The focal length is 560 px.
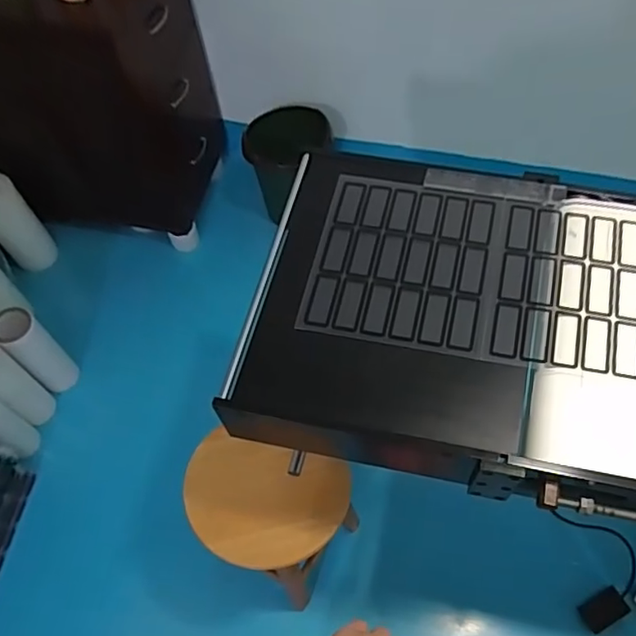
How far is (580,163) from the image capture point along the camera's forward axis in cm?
183.7

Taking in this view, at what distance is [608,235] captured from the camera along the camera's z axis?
798 mm

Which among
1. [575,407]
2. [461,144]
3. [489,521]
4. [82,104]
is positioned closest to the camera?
[575,407]

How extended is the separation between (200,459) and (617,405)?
2.177 feet

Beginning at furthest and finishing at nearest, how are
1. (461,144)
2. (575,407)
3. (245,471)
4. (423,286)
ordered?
(461,144)
(245,471)
(423,286)
(575,407)

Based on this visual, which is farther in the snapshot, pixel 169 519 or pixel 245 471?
pixel 169 519

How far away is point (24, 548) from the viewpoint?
55.11 inches

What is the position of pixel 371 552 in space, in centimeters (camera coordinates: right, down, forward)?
(13.4, 58.8, 128.1)

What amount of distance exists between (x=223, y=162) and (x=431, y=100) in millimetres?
740

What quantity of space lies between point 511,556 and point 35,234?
1.685 metres

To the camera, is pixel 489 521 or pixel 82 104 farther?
pixel 82 104

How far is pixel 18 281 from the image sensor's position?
186.5 centimetres

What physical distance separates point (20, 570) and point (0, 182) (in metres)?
1.089

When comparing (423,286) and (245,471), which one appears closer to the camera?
(423,286)

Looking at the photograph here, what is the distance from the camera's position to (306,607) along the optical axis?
124.4 centimetres

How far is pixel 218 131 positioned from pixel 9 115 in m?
0.611

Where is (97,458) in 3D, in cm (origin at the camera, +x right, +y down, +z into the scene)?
(-58.8, 39.8, 149.1)

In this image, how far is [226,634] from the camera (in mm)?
1312

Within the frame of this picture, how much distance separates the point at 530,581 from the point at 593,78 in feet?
4.755

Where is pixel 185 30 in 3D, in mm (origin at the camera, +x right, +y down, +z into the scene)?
(-351, -741, 1777)

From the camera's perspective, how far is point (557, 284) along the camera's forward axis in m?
0.754

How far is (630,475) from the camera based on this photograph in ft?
1.934

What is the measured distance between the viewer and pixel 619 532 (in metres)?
1.240
